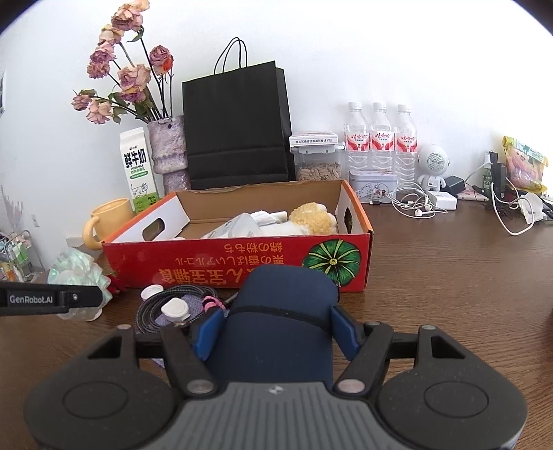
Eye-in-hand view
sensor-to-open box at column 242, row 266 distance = 10.5in
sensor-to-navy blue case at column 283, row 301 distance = 5.1in
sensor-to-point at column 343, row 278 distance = 10.2in
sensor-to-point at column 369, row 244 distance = 9.4in
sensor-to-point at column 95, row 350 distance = 2.5in
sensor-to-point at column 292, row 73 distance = 21.4in
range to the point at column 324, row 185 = 17.2in
